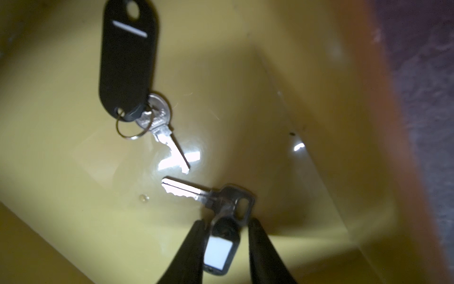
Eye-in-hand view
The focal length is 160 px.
**Question:** Are your fingers closer to the white label or the dark-tagged key at (130, 36)?
**Answer:** The white label

